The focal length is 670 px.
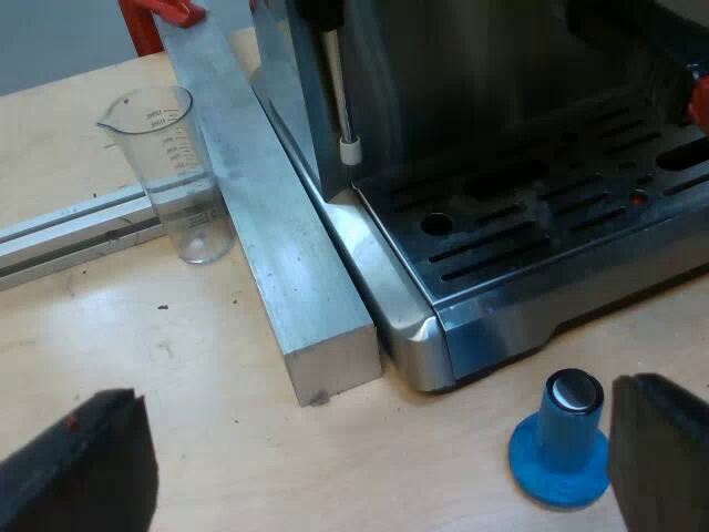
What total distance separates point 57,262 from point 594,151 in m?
0.373

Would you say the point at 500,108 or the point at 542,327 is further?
the point at 500,108

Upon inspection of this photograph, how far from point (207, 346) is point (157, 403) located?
1.83 inches

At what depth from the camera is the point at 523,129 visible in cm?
44.1

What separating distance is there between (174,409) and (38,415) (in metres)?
0.084

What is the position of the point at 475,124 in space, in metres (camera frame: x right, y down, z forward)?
(0.071, -0.101, 0.428)

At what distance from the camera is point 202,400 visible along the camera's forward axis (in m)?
0.396

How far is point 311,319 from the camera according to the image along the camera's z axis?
36.0cm

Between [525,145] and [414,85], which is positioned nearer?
[414,85]

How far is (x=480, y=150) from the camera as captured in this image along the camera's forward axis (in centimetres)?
43.3

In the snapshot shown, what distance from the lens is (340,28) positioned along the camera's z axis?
34.6cm

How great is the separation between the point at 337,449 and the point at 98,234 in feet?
0.795

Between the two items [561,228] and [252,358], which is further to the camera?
[252,358]

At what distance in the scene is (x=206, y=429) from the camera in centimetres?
38.3

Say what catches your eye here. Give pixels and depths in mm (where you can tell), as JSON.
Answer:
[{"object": "drip tray", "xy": [487, 316], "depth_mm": 349}, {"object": "tamper", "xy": [559, 443], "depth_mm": 307}, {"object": "espresso machine", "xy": [497, 67], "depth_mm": 406}, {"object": "metal bar", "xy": [277, 255], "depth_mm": 397}, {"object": "measuring glass", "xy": [177, 166]}]

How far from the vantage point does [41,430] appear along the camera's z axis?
396 millimetres

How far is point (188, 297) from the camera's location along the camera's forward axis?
0.454 meters

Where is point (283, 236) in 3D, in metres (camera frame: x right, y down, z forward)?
(-0.049, -0.028, 0.408)
